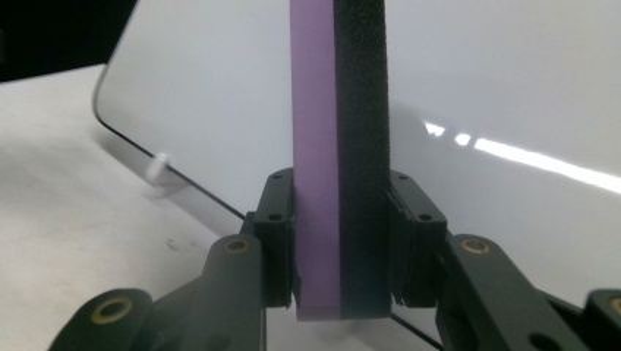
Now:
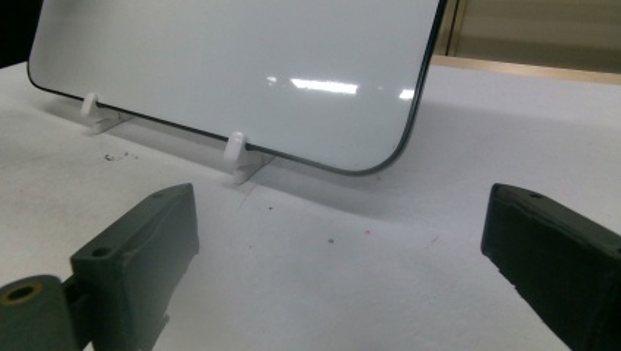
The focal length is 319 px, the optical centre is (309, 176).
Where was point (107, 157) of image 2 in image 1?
[170, 243]
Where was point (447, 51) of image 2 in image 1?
hidden
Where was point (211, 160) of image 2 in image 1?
hidden
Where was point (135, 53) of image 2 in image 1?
[226, 123]
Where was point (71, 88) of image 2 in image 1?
[139, 135]
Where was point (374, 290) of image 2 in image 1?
out of view
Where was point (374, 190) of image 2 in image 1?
out of view
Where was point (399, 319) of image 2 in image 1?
out of view
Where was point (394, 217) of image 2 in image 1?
out of view
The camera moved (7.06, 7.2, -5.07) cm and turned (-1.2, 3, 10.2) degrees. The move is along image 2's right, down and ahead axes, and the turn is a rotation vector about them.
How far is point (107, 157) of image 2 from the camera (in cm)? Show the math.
Match in image 1: (170, 243)
Lens distortion: small
Without the rotation = (170, 243) rotated by (1.2, -3, -10.2) degrees = (164, 263)
Shift in y = 263 − 157 = 106 px
Pixels from centre = 263 − 176 = 87 px
Depth = (focal length × move down − pixels from centre × move ahead) ÷ shift = (319 × 7.2 − 87 × (-5.07)) ÷ 106 = (2296.8 − (-441.09)) ÷ 106 = 2737.89 ÷ 106 = 25.8 cm
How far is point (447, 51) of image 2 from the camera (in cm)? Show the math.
Match in image 1: hidden, so can't triangulate
Estimated depth ≈ 128.7 cm
